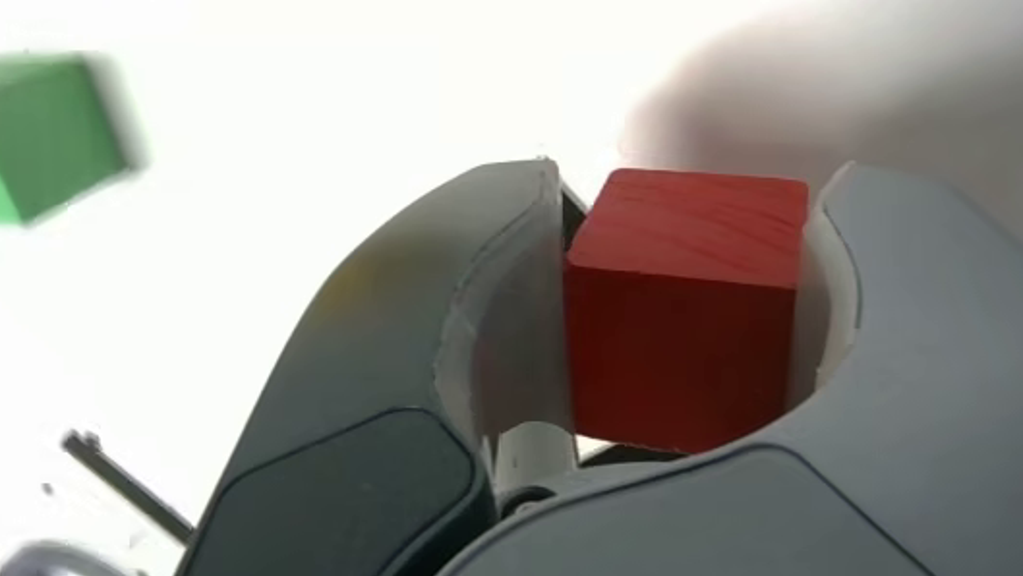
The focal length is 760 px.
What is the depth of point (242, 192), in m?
0.24
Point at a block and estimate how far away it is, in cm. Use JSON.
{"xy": [31, 144], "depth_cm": 21.7}
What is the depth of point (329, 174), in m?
0.23
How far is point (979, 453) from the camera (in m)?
0.06
